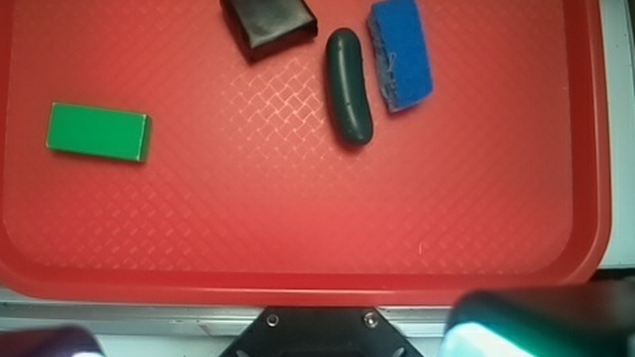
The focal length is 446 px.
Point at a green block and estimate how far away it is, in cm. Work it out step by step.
Location: (101, 132)
Endpoints: (48, 125), (149, 138)
Span in the image = sqrt((149 - 48)^2 + (138 - 125)^2) = 102 px
Real span ≈ 6.2 cm
Depth = focal length * real span / span in the image = 446 * 6.2 / 102 = 27.1 cm
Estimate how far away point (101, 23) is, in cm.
28.0
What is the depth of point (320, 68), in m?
0.28
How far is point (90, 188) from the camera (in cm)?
27.6
